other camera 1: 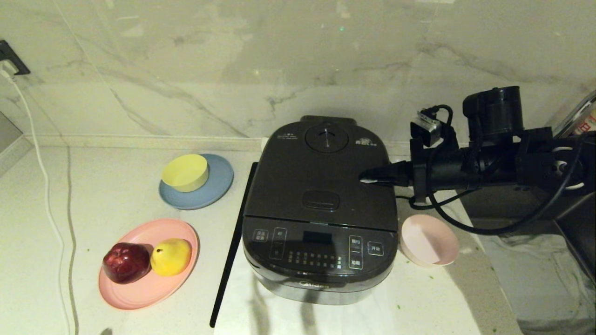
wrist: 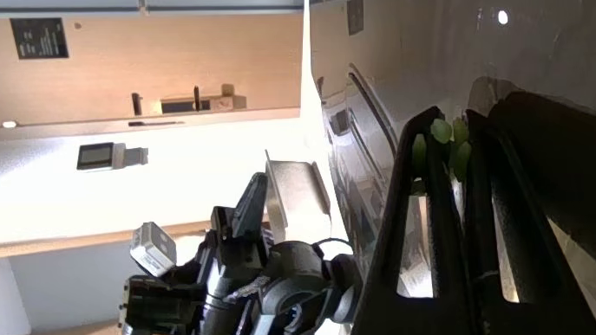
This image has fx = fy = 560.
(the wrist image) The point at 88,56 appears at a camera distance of 2.39 m.
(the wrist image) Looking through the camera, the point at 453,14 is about 0.16 m away.
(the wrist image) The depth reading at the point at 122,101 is 2.46 m.
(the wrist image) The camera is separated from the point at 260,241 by 0.63 m.
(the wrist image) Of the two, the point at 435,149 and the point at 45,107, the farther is the point at 45,107.
